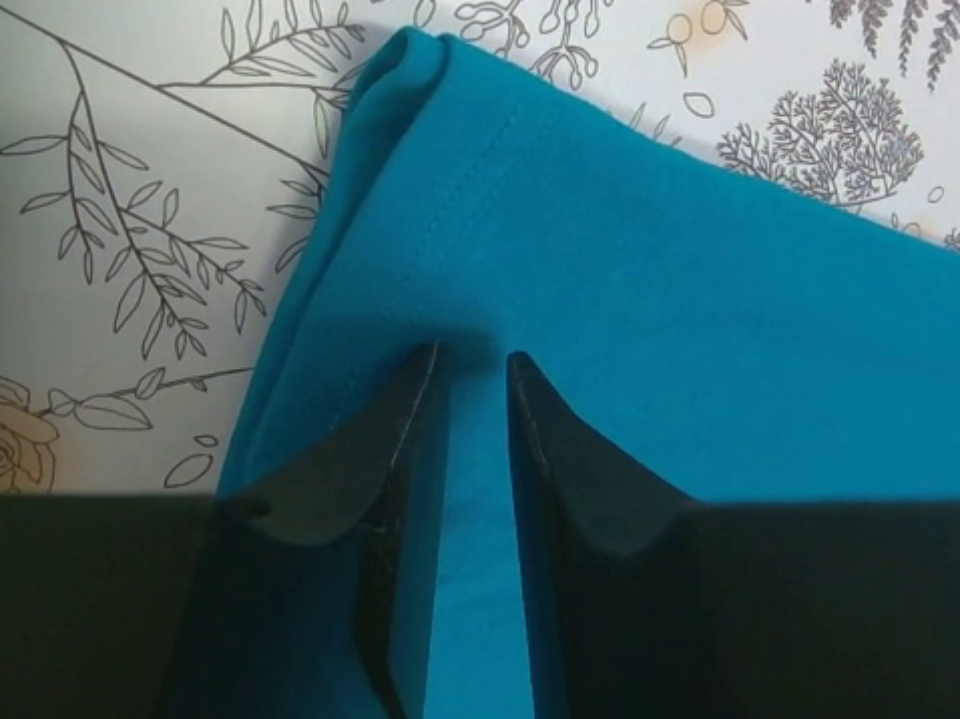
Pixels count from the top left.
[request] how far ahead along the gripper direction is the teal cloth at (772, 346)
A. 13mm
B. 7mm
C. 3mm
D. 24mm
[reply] D. 24mm
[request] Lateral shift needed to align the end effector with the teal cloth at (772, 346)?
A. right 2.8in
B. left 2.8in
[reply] A. right 2.8in
